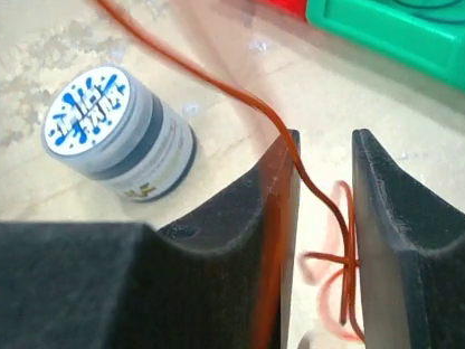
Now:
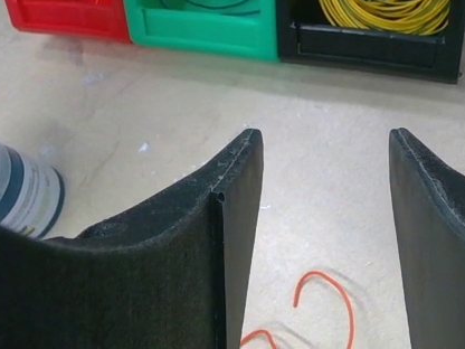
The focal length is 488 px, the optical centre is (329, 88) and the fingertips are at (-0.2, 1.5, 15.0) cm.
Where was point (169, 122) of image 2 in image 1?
[319, 120]
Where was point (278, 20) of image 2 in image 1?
out of view
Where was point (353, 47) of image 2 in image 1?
out of view
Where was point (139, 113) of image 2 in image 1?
[290, 99]
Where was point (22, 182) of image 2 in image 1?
[157, 138]
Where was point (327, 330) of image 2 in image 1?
out of view
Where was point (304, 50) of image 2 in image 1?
out of view
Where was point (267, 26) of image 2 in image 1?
out of view
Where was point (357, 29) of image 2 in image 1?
out of view
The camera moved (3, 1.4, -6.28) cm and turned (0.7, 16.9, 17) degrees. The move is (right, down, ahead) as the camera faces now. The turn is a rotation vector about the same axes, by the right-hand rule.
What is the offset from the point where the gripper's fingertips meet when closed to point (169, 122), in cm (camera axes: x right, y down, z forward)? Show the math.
Match in image 1: (319, 120)
Lens distortion: small
Corrected for the turn = (319, 120) rotated by (-0.7, -16.9, -17) degrees = (183, 151)
Parallax in y = 151 - 122 = 29 px
Pixels from centre = 151 - 88 = 63 px
Depth = (focal length * move down - pixels from centre * move ahead) / parallax = (488 * 1.4 - 63 * (-6.28)) / 29 = (683.2 - (-395.64)) / 29 = 1078.84 / 29 = 37.2 cm
Right of the camera = (x - centre x) * depth / focal length = (169 - 329) * 37.2 / 488 = -12.2 cm
Down from the camera = (y - centre y) * depth / focal length = (122 - 88) * 37.2 / 488 = 2.6 cm
From the fingertips = (right, down, depth) - fingertips = (-12.2, 2.6, 37.2) - (-0.2, 1.5, 15.0) = (-12.0, 1.1, 22.2) cm
Would closing now pinch that exact spot? no
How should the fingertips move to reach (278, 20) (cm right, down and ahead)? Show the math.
Match in image 1: out of view, so can't triangulate
Depth: about 32.0 cm
Right of the camera = (x - centre x) * depth / focal length = (278 - 329) * 32.0 / 488 = -3.3 cm
Down from the camera = (y - centre y) * depth / focal length = (20 - 88) * 32.0 / 488 = -4.5 cm
From the fingertips = (right, down, depth) - fingertips = (-3.3, -4.5, 32.0) - (-0.2, 1.5, 15.0) = (-3.1, -6.0, 17.0) cm
Would closing now pinch that exact spot? no
